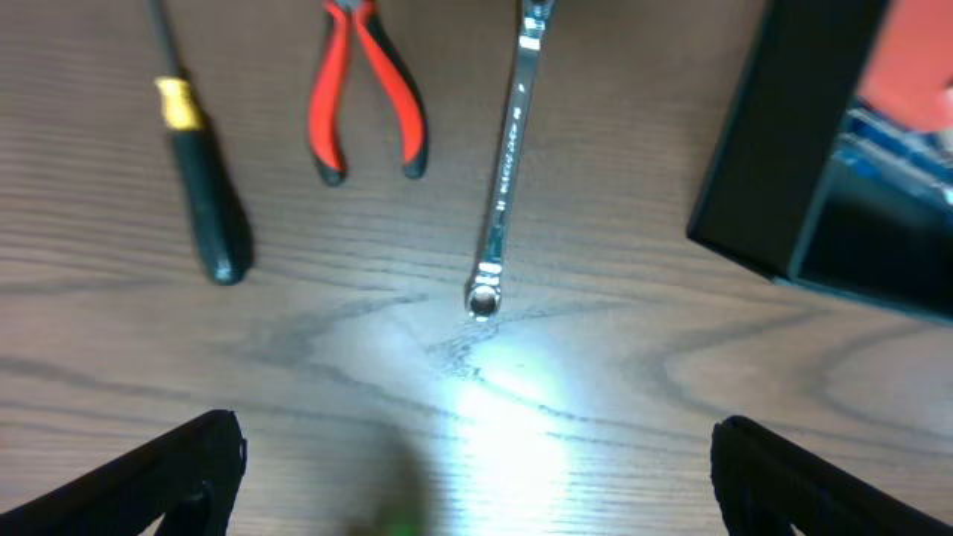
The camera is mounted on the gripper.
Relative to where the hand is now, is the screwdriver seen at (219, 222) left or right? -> Left!
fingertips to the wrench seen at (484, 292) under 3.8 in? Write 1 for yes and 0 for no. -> 0
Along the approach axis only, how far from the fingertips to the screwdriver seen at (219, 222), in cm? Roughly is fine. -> Roughly 14 cm ahead of the tips.
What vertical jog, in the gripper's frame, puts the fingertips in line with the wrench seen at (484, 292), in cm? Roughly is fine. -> Go 5 cm down.
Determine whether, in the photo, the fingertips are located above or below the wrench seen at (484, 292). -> In the photo, the fingertips are below the wrench seen at (484, 292).
